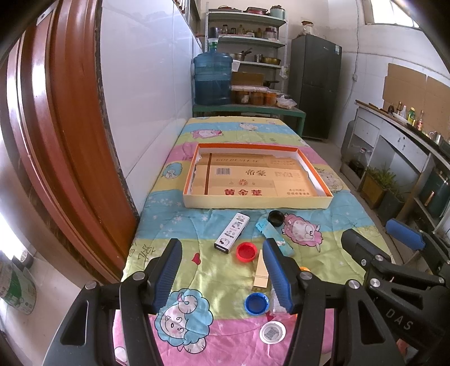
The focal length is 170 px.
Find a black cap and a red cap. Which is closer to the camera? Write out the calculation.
Black cap: at (276, 218), depth ≈ 29.4 cm
Red cap: at (247, 252), depth ≈ 24.9 cm
Comparison: 24.9 < 29.4
Closer to the camera: red cap
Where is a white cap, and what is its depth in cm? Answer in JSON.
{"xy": [272, 332], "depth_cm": 15.6}
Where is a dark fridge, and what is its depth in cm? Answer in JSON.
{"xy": [315, 84], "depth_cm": 157.3}
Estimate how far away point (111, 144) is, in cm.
21.1
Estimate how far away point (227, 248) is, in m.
0.245
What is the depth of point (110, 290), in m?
0.064
